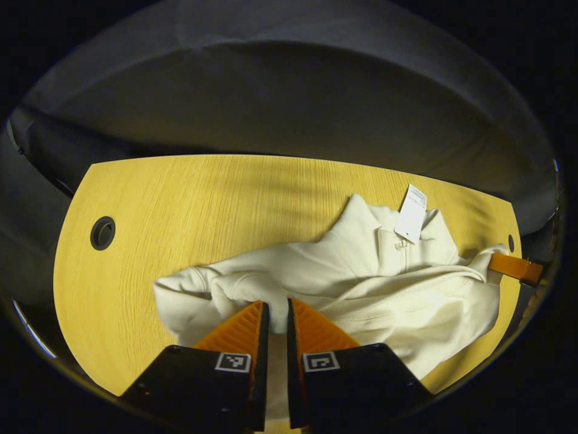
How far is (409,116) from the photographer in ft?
0.521

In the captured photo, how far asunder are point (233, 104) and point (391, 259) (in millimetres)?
275

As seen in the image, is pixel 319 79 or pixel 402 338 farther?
pixel 402 338

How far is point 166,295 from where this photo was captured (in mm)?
157

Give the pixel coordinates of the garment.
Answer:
(378, 284)

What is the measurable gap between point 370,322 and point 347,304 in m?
0.041

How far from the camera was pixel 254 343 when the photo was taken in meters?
0.082

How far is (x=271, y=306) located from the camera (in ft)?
0.435

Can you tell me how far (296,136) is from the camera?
0.220m

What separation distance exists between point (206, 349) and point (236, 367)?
0.092 feet

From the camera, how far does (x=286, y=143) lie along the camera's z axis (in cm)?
23.5

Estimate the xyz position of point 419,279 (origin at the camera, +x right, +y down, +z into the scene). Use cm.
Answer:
(17.0, 8.9, 20.1)

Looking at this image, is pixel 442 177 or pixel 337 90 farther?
pixel 442 177

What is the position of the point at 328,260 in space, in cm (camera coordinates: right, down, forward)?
(4.4, 5.5, 21.0)

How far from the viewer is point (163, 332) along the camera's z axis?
16.2cm

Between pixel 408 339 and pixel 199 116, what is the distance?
0.394 metres

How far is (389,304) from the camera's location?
0.589 ft

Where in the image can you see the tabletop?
[184, 205]

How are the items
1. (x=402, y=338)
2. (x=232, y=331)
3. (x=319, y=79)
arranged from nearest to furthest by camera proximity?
(x=232, y=331) < (x=319, y=79) < (x=402, y=338)
